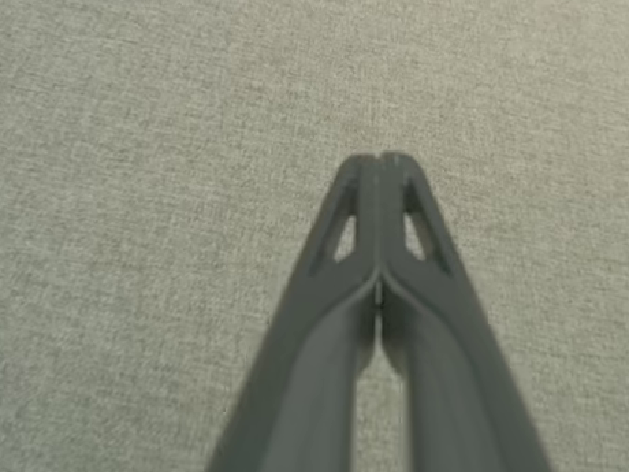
I want to know how far pixel (159, 123) is from the camera. Tell me briefly. Answer: Looks like 19.3 centimeters.
Please tell me whether pixel (521, 36) or pixel (233, 330) is farther from the camera. Answer in a sentence. Answer: Pixel (521, 36) is more distant.
the depth at pixel (6, 297)? Answer in a sentence. Answer: That's 16.0 centimeters.
What distance separates pixel (483, 223) from the camera? Answer in a sentence. Answer: I'd say 19.6 centimeters.
What distance separates pixel (3, 371) from the camera? Answer in a sentence. Answer: I'd say 15.3 centimeters.
What's the depth to pixel (557, 220)? Answer in a sentence. Answer: Pixel (557, 220) sits about 20.2 centimeters away.
